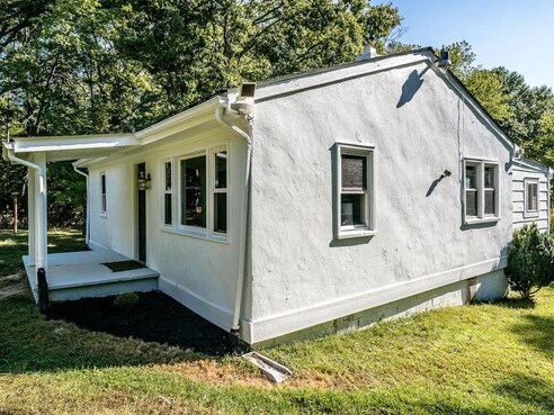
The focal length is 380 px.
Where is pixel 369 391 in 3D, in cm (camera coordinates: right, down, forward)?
(101, 200, 404)

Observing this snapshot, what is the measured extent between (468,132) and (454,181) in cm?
133

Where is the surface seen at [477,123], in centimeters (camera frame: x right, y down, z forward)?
(454, -191, 830)

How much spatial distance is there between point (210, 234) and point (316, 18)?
51.6ft

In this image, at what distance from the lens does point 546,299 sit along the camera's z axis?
28.7 ft

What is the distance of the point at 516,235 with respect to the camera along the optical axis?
9.07m

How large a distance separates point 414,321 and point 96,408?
503cm

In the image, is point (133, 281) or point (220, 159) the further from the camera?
point (133, 281)

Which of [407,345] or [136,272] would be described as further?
[136,272]

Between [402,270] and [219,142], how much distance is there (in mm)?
3775

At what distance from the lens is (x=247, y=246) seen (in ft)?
15.4

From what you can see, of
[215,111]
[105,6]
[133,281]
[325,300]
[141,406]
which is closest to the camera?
[141,406]

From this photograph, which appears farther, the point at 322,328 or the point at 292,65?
the point at 292,65

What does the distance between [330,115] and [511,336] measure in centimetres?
477

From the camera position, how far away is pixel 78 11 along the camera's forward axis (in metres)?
14.4

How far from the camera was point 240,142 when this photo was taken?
485cm

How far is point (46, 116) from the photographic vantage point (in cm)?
1783

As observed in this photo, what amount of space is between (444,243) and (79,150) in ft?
22.9

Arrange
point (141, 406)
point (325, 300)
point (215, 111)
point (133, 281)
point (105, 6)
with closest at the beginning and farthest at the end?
1. point (141, 406)
2. point (215, 111)
3. point (325, 300)
4. point (133, 281)
5. point (105, 6)

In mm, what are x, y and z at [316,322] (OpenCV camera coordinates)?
(560, 1594, 5212)

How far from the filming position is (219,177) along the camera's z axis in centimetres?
558

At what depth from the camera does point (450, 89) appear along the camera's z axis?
7650 millimetres

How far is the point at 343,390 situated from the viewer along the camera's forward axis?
4.08 metres
